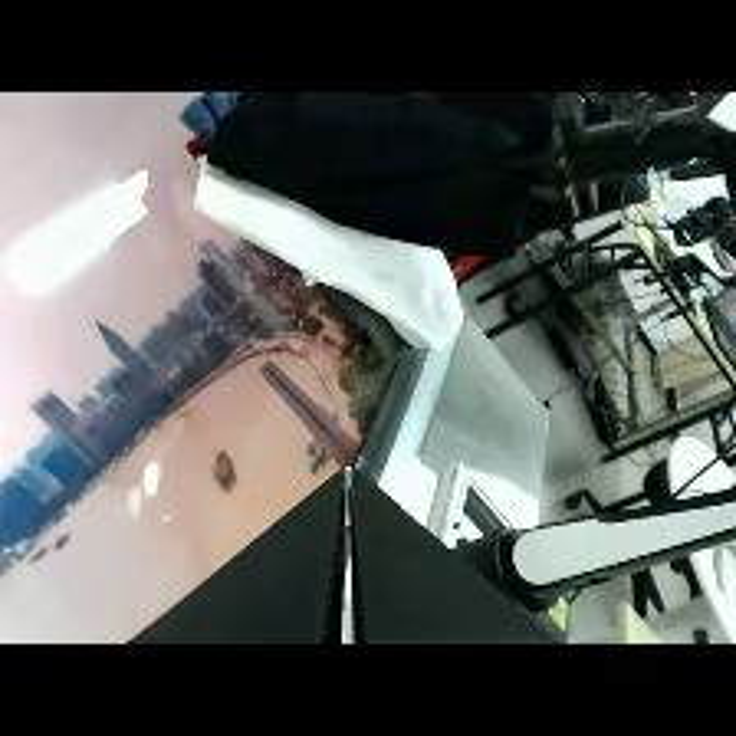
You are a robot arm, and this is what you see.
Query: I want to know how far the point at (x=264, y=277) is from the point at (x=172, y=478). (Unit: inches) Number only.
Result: 11.4
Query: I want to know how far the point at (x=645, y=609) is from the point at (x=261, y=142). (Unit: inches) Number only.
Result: 105.4
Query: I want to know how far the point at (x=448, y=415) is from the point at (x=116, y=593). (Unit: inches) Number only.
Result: 22.7
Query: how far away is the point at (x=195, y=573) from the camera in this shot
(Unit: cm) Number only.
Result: 60.3
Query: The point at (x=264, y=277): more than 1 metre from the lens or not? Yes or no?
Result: No
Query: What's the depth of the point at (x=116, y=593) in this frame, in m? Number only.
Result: 0.542
